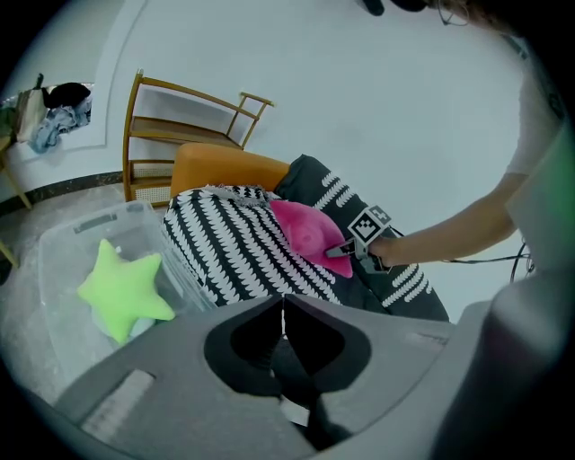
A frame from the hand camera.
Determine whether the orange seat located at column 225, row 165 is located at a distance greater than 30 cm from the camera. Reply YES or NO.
YES
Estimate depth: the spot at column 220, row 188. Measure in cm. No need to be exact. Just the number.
42
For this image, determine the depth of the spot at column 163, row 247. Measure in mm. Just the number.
389
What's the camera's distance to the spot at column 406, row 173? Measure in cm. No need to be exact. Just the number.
56
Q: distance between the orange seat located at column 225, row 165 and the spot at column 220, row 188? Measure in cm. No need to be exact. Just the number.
8
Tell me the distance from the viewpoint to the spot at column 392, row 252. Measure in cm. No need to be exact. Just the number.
26
